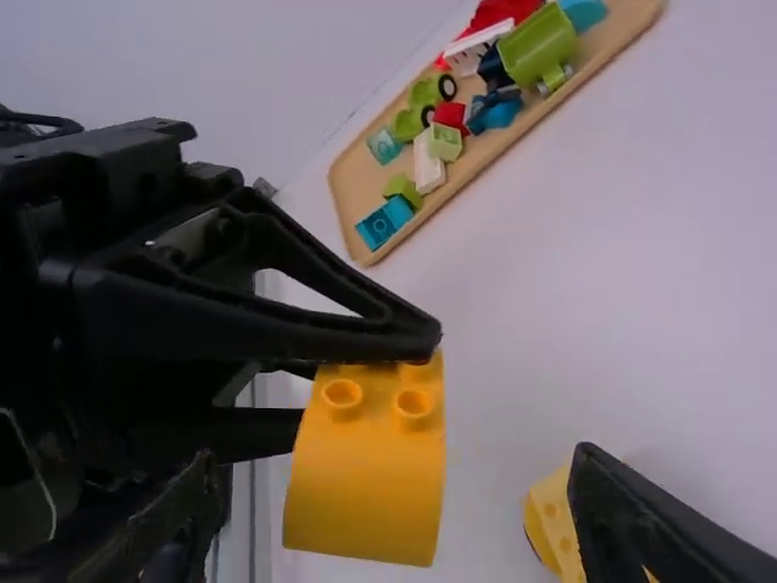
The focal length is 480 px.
how much to nudge the hand left or right for the yellow block at pixel (368,462) Answer: Left by 0.005 meters
